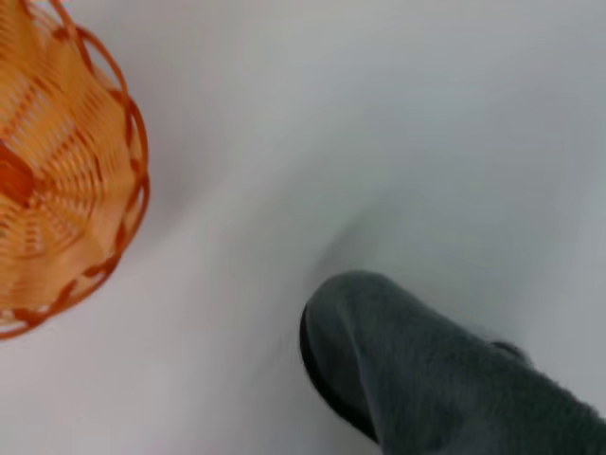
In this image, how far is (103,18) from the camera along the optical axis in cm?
27.6

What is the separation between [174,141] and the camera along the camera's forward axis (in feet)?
0.89

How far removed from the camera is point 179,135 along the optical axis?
0.888 feet

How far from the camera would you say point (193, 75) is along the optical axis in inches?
10.80

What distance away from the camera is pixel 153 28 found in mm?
277

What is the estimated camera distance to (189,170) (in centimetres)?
26.9

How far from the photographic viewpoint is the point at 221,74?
275mm

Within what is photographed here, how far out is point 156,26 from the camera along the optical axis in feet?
0.91

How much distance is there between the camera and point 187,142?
27.0 cm
